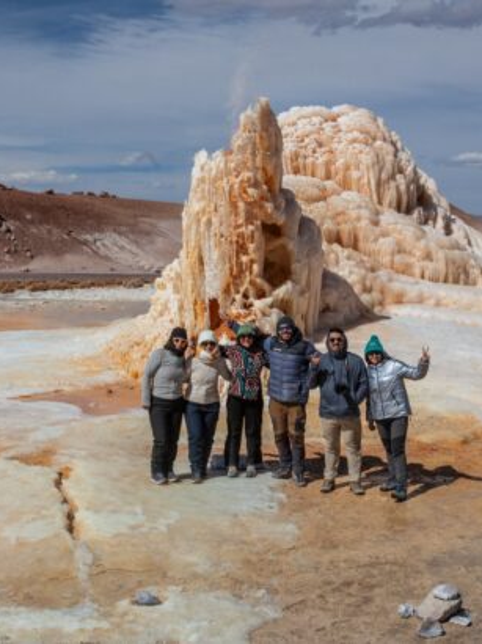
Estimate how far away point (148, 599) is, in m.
5.492
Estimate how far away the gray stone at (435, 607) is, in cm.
527.3
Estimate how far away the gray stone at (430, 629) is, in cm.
514.1
